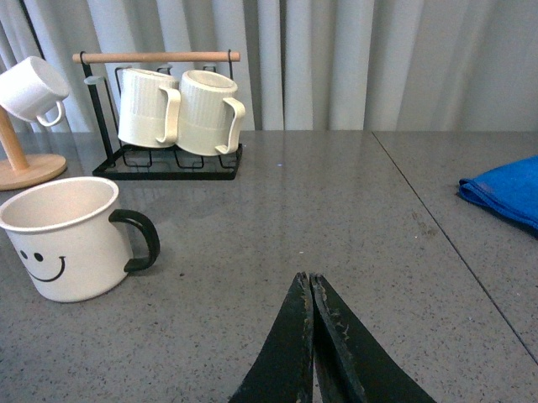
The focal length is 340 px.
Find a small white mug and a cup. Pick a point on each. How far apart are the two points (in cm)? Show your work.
Small white mug: at (150, 94), depth: about 45.6 cm
Cup: at (65, 231), depth: about 26.3 cm
Difference in the image plane: about 17.3 cm
Depth difference = 45.6 - 26.3 = 19.3 cm
Straight-line distance = sqrt(difference in the image plane^2 + depth difference^2) = sqrt(17.3^2 + 19.3^2) = 25.9 cm
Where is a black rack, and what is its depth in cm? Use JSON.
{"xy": [133, 163], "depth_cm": 59.2}
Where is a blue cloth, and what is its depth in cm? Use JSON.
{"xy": [507, 189], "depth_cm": 43.9}
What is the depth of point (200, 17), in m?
0.652
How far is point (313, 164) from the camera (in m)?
0.583
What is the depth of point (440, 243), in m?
0.380
